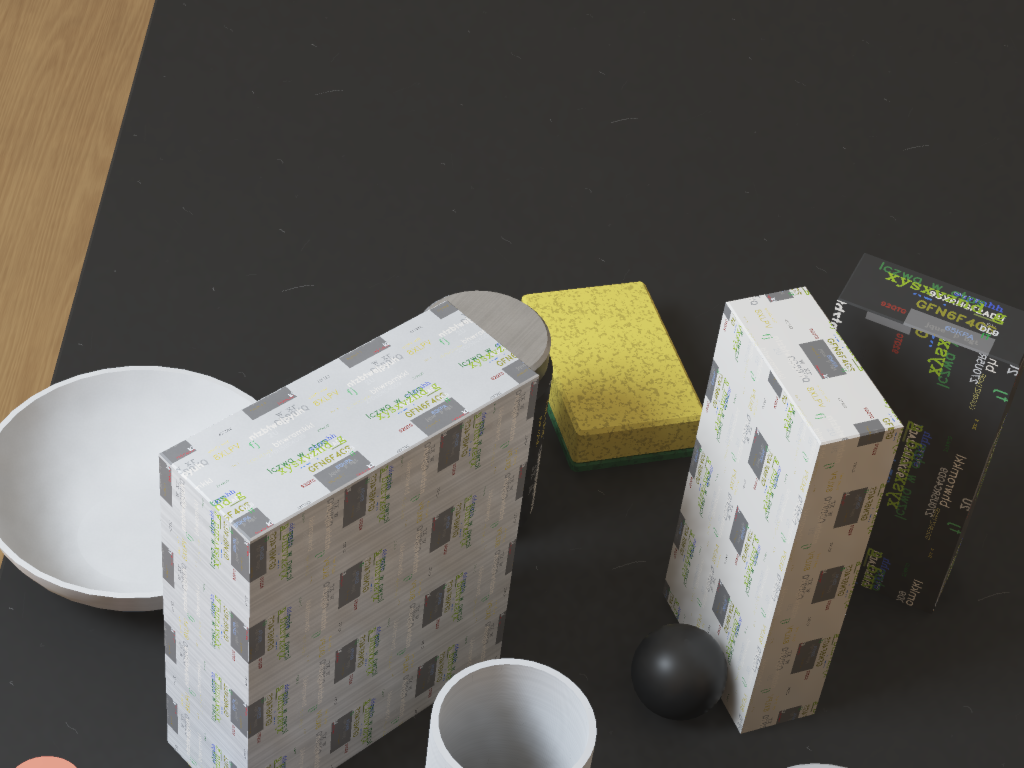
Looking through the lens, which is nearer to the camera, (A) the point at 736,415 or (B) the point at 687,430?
(A) the point at 736,415

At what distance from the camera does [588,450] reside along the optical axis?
111.0 centimetres

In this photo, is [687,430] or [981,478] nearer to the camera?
[981,478]

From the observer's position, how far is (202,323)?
3.860 ft

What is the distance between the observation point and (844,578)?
0.947 m

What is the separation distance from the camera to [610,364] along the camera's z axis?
1139mm

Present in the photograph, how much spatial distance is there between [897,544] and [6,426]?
0.442 m

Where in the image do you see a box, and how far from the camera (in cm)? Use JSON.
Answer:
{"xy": [343, 546], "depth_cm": 86.3}

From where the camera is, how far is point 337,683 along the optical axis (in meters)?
0.926

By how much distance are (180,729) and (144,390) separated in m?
0.204

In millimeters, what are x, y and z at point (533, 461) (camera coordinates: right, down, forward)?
(11, 38, 1052)

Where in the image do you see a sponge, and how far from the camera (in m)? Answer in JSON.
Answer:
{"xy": [615, 378], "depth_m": 1.131}

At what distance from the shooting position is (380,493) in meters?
0.859

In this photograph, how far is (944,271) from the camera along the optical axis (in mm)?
1269

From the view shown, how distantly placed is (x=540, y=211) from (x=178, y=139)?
225 millimetres

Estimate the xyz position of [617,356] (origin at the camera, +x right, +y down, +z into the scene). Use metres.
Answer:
(0.057, -0.015, 1.144)

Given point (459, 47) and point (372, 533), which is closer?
point (372, 533)

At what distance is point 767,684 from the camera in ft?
3.230

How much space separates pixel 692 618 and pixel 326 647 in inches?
8.40
